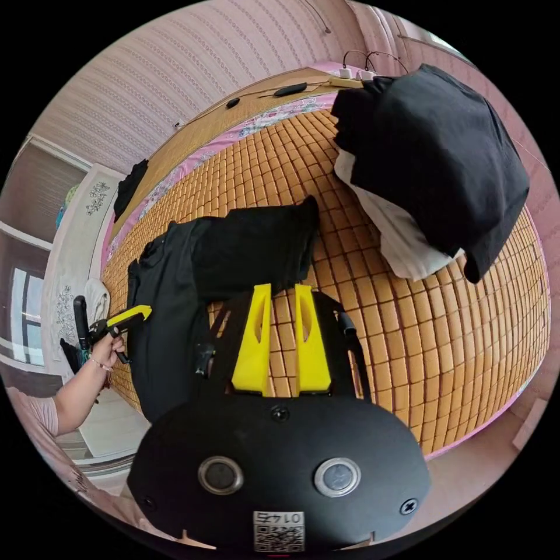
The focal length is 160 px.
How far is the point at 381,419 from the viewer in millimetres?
39

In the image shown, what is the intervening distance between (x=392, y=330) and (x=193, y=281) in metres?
0.381

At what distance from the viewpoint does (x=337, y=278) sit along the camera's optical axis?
0.228 m

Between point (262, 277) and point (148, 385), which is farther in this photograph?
point (148, 385)

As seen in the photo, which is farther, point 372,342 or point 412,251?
point 372,342

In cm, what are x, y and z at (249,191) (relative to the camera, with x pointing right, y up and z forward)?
(-6.9, 21.1, 32.6)

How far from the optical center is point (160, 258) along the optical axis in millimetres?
401

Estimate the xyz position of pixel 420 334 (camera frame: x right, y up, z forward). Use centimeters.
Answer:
(19.2, -6.6, 17.0)

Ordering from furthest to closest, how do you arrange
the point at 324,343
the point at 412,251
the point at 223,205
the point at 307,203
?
the point at 223,205 → the point at 307,203 → the point at 412,251 → the point at 324,343

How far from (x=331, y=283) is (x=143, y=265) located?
575mm

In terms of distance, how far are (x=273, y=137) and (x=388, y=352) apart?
0.549 m

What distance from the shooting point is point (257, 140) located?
0.367m

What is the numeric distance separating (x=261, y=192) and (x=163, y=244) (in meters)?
0.327

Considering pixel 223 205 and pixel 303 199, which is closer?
pixel 303 199

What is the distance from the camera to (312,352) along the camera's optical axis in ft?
0.231

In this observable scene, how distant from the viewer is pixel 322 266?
0.785ft

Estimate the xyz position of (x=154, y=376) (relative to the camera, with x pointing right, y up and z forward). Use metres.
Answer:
(-0.357, -0.256, 0.340)

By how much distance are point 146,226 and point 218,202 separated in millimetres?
449

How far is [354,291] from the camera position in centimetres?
21.6

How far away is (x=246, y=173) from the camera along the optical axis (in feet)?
1.127

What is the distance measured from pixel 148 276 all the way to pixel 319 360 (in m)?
0.566

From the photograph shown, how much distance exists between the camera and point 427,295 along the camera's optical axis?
174 mm

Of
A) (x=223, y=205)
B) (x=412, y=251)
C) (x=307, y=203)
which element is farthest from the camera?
(x=223, y=205)
